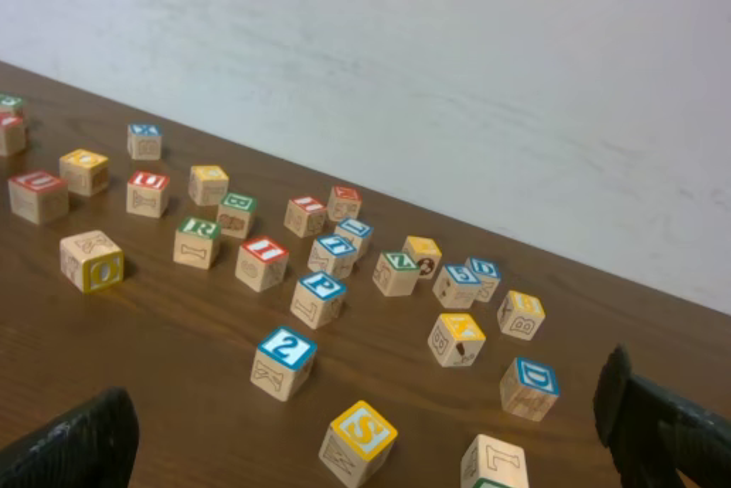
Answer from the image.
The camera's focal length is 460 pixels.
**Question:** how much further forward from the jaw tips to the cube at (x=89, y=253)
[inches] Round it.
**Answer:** The cube at (x=89, y=253) is 8 in ahead.

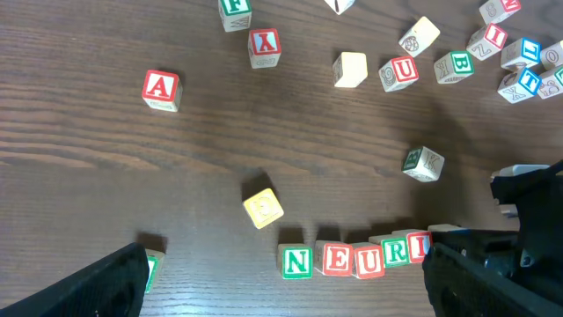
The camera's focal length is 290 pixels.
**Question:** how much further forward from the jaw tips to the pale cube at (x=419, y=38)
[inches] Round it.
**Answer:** The pale cube at (x=419, y=38) is 12 in ahead.

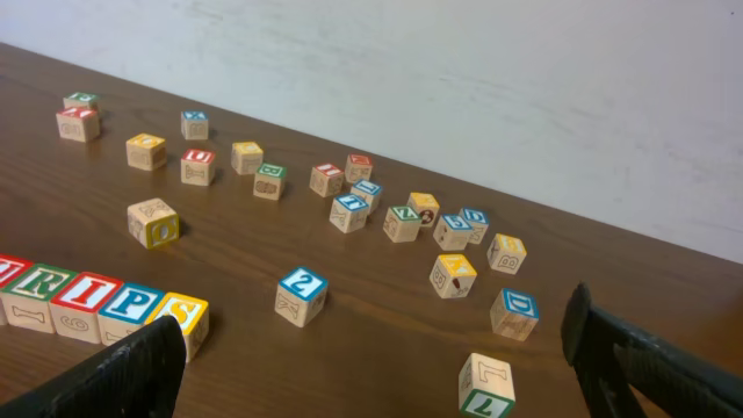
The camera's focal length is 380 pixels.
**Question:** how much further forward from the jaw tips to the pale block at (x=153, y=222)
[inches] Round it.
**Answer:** The pale block at (x=153, y=222) is 8 in ahead.

